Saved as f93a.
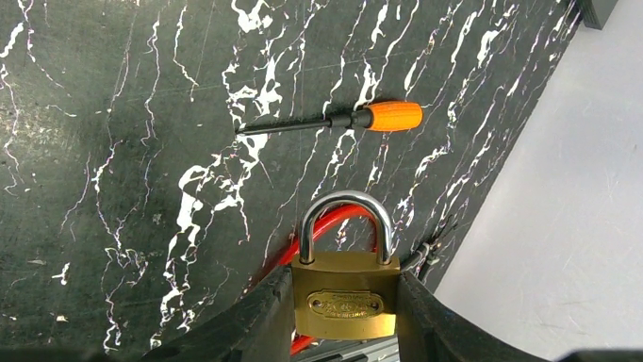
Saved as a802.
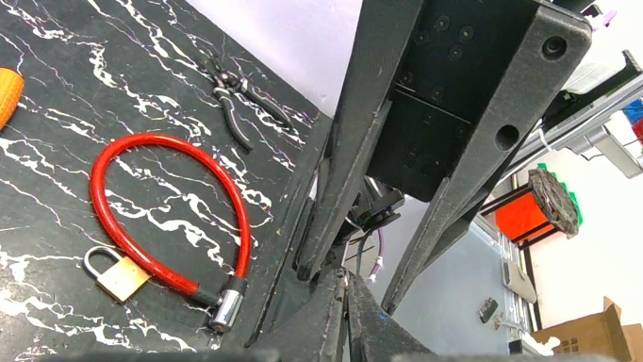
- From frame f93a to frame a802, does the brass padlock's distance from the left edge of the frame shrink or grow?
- shrink
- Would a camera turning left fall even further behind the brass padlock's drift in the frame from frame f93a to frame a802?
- no
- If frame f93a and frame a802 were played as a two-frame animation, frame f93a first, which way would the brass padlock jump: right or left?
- left
